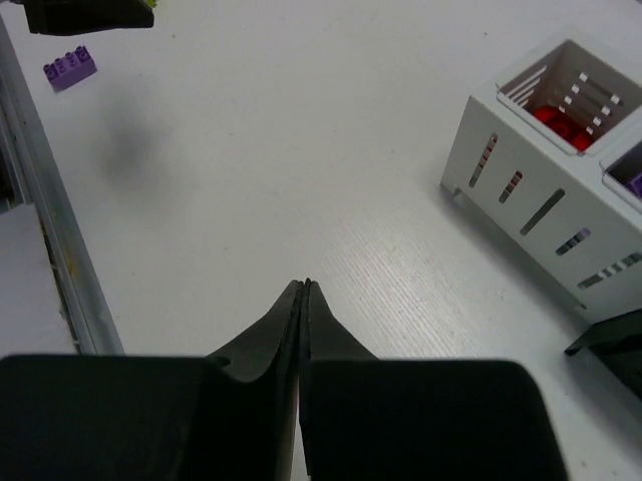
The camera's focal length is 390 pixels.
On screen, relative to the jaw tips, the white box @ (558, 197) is higher.
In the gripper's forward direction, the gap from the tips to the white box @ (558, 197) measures 4.8 inches.
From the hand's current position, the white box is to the right.
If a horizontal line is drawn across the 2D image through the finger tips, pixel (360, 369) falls below it.
